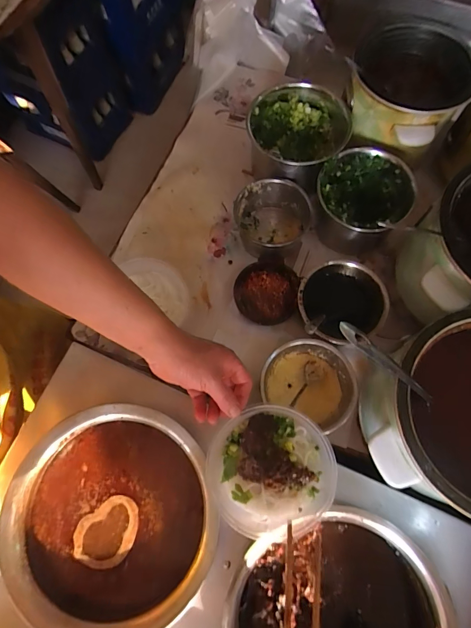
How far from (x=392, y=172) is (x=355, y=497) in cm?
51.7

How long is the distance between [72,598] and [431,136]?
2.715ft

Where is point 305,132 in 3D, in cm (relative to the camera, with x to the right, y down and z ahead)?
(13.1, -34.1, 68.0)

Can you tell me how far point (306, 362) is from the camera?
590mm

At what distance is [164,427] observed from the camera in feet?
1.570

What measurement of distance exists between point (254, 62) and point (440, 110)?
17.28 inches

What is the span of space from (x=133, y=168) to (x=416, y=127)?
49.46 inches

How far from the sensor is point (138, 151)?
1.572m

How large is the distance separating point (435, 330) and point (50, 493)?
53.2 cm

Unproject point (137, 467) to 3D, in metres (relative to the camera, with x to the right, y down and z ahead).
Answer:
(-0.132, 0.208, 0.490)

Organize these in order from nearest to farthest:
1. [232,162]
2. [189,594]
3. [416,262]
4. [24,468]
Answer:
1. [189,594]
2. [24,468]
3. [416,262]
4. [232,162]

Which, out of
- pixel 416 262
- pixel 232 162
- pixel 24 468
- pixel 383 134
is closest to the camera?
pixel 24 468

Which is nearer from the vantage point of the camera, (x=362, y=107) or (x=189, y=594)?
(x=189, y=594)

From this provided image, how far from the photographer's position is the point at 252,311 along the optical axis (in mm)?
609

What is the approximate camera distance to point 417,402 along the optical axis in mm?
569

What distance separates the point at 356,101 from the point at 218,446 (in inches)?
22.76

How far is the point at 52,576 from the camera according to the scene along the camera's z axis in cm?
45.4

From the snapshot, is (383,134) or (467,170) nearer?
(467,170)

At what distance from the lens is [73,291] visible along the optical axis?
362 mm

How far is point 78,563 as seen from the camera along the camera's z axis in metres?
0.460

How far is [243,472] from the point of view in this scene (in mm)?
432

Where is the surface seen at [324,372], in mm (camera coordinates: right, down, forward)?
(145, 94, 586)

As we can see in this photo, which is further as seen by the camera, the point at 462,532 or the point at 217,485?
the point at 462,532
